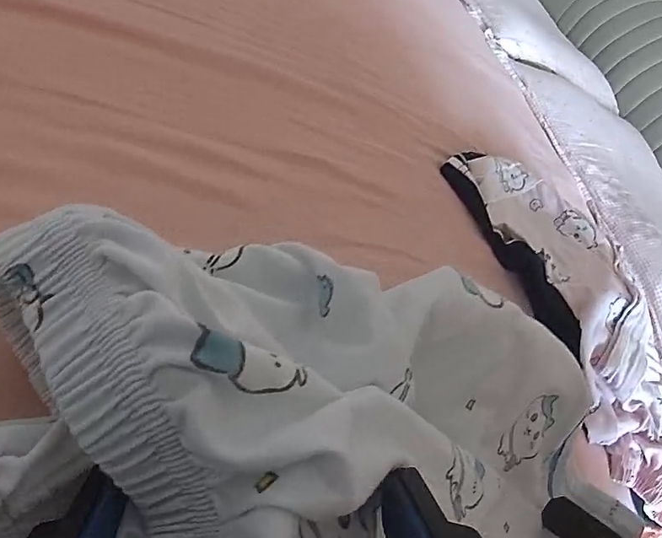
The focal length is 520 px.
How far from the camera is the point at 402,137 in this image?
13.98 inches

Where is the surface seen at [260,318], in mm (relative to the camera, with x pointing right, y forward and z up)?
(-18, 133, -13)

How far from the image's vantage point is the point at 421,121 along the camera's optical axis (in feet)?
1.289

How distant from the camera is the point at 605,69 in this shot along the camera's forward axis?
0.979 metres

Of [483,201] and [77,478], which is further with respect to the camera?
[483,201]

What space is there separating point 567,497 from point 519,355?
0.311 feet

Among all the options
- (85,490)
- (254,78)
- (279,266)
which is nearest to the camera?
(85,490)

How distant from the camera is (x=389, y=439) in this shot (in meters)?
0.121

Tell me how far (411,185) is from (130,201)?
0.635 ft

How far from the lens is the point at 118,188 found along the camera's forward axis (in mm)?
184

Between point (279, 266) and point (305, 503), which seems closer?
point (305, 503)

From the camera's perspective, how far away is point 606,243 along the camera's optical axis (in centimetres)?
40.3

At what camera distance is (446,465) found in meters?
0.157

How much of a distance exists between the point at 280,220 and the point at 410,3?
19.04 inches

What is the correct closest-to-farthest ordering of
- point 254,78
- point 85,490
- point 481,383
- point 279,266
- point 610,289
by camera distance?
point 85,490
point 279,266
point 481,383
point 254,78
point 610,289

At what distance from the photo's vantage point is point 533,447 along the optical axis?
217 mm

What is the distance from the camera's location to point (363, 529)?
111 mm

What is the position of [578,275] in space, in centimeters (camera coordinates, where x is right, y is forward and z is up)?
(18.3, 35.1, 0.0)

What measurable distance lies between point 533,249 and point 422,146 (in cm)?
11.1

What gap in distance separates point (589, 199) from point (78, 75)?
0.646 meters

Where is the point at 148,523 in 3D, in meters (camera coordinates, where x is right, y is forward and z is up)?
(-0.037, 0.092, -0.052)

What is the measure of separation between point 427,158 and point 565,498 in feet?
0.793
